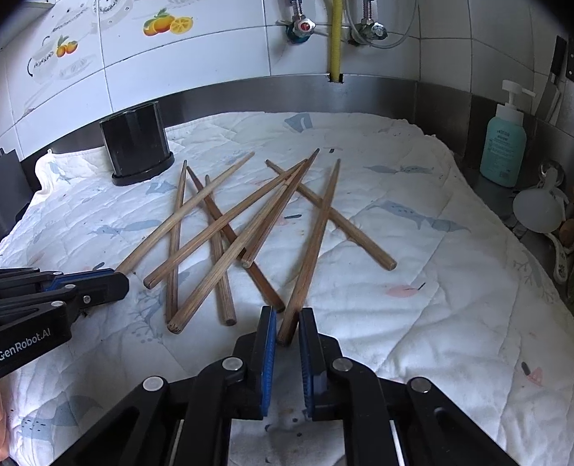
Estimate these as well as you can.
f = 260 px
[request] need distance the black holder at [136, 148] to the quilted cloth at [430, 292]
1. 129 millimeters 2. 225 millimeters 3. 395 millimeters
[reply] 3. 395 millimeters
[request] need distance the point at [123, 191] to the point at [354, 138]
1. 532 millimeters 2. 1153 millimeters 3. 361 millimeters 4. 783 millimeters
[reply] 3. 361 millimeters
[request] need distance the point at [324, 451] to the point at [99, 312]
1. 87 millimeters 2. 23 millimeters 3. 45 millimeters 4. 167 millimeters
[reply] 4. 167 millimeters
[request] need distance the point at [285, 124] to the point at [479, 114]
1. 75 millimeters 2. 342 millimeters 3. 731 millimeters 4. 160 millimeters
[reply] 2. 342 millimeters
